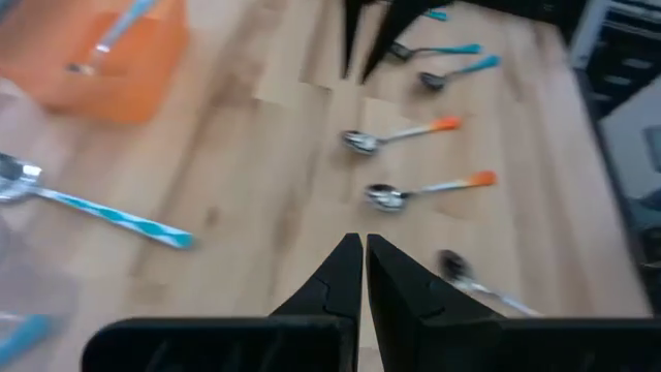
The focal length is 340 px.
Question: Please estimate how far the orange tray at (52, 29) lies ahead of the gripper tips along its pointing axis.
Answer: ~29.1 centimeters

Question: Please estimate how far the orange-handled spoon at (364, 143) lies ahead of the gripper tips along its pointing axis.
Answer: ~26.2 centimeters

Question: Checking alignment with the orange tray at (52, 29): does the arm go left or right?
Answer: left

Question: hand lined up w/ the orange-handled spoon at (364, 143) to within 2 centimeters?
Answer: no

